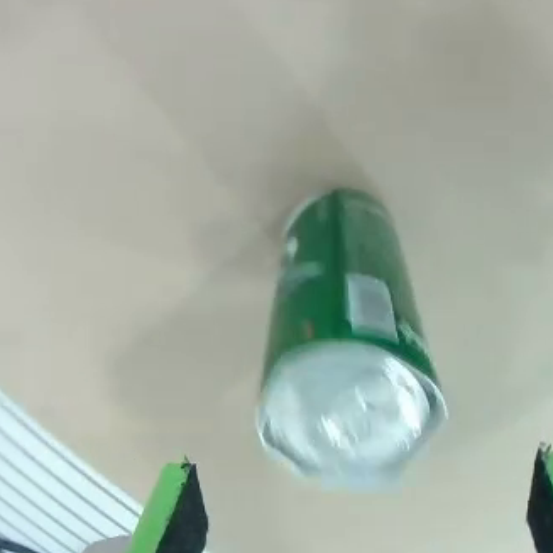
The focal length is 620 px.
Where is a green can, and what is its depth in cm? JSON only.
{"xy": [354, 401], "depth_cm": 16.1}
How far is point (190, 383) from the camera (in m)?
0.32
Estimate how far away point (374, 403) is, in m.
0.16
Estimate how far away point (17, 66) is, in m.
0.23
